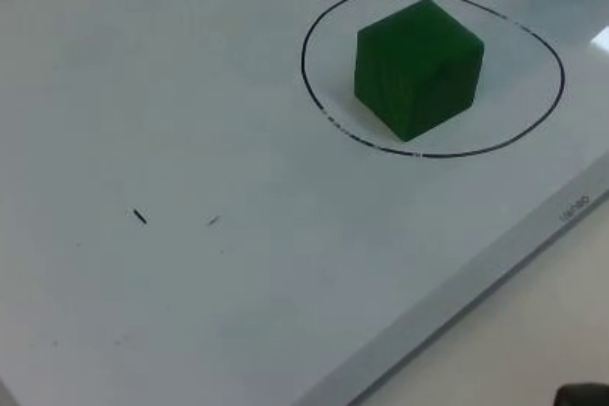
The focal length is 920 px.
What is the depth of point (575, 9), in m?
0.591
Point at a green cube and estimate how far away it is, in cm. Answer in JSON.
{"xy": [419, 68], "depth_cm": 49.0}
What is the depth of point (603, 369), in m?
0.429
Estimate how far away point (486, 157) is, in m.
0.515
